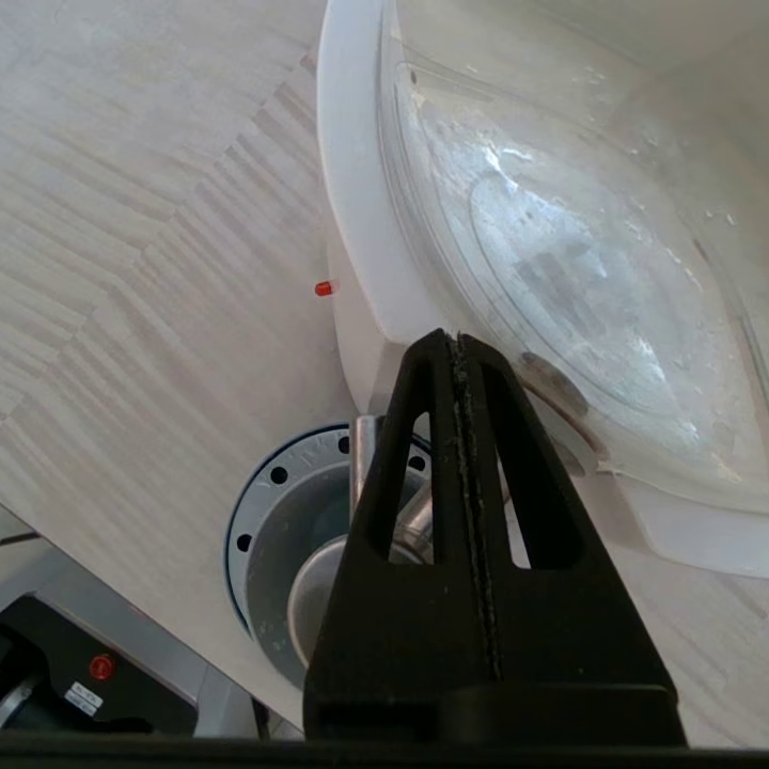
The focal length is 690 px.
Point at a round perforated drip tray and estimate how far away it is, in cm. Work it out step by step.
Location: (292, 516)
Opposite edges: (255, 640), (317, 430)
Apparent size = √((317 - 255)² + (640 - 430)²) = 219 px
True size ≈ 9.9 cm
Depth = focal length · true size / apparent size = 690 · 9.9 / 219 = 31.2 cm
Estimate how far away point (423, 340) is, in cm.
13.0
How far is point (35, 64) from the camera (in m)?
0.396
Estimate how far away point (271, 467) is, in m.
0.325
